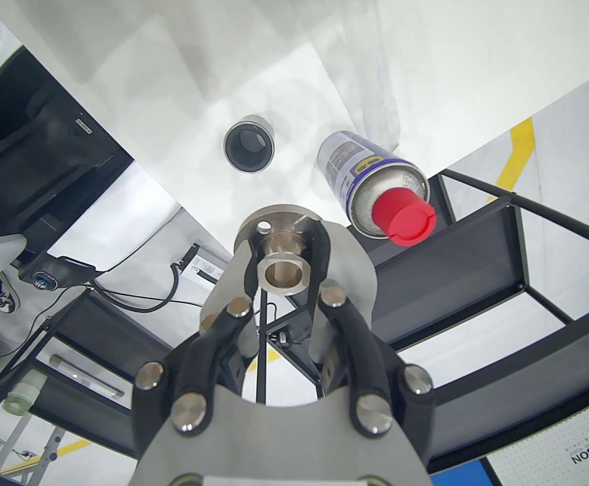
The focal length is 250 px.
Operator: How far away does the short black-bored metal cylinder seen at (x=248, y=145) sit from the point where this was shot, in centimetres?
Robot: 31.1
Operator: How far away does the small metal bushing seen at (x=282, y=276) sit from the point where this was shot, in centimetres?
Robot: 12.9
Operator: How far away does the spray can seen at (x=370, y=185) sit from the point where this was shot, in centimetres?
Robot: 17.9
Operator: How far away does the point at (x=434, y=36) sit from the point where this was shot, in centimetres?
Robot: 25.8
